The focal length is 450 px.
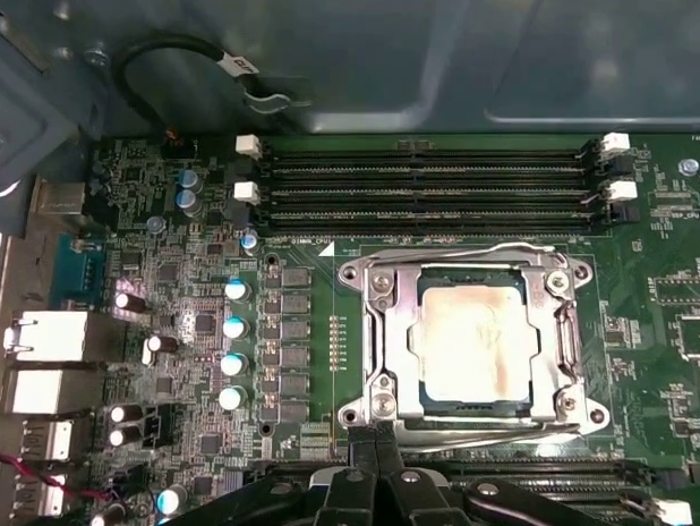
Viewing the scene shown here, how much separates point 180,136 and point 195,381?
0.327ft

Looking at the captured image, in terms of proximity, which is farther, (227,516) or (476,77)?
(476,77)

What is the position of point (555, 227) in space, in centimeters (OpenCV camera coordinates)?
(8.5, -1.5, 18.5)

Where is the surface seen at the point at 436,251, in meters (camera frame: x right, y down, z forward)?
(0.035, -0.005, 0.185)

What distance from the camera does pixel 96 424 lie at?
0.168 m

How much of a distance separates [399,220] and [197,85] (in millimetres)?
93

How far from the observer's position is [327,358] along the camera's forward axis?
17.5 centimetres

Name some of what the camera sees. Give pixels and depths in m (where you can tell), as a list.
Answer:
- black cable (164, 43)
- green motherboard (167, 277): 0.183 m
- pale tag (236, 62): 0.156 m

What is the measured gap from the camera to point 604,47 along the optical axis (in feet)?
0.488

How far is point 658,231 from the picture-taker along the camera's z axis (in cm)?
18.7

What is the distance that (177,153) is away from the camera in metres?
0.195

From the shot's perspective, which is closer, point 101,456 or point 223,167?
point 101,456

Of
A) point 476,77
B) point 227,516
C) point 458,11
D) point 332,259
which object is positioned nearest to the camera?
point 227,516

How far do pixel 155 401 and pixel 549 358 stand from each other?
0.497 ft

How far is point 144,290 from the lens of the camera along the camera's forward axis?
0.182m

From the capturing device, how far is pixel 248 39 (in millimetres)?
147

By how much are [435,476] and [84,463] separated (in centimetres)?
13.0

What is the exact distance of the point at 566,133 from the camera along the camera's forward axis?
0.644ft
